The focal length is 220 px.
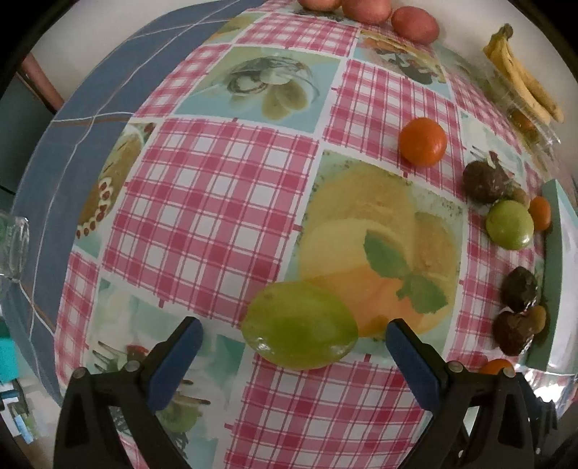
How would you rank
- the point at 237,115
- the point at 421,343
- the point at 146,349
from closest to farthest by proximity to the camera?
the point at 421,343, the point at 146,349, the point at 237,115

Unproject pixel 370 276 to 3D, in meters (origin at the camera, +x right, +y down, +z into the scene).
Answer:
(0.043, 0.013, 0.118)

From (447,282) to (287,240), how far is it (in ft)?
0.353

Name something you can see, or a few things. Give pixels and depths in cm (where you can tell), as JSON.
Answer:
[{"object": "glass", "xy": [13, 248]}, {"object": "green fruit", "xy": [299, 325], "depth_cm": 8.0}]

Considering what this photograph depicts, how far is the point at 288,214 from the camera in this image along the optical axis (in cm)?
12.2

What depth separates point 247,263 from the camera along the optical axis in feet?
0.382

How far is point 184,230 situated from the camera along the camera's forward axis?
0.118 metres

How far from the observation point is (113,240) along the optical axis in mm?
115

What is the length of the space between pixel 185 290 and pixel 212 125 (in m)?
0.113

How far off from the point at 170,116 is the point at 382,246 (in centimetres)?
18.3

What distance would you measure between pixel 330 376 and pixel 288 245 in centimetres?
7.7

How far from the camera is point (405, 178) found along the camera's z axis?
13.0 centimetres

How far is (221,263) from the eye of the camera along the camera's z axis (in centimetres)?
11.6

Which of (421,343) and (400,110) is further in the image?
(400,110)

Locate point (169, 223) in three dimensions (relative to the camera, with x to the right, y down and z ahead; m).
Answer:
(-0.074, -0.018, 0.118)

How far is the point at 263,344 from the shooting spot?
0.081 m

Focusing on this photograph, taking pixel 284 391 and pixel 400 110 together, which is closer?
pixel 284 391

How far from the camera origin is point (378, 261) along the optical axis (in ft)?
0.393
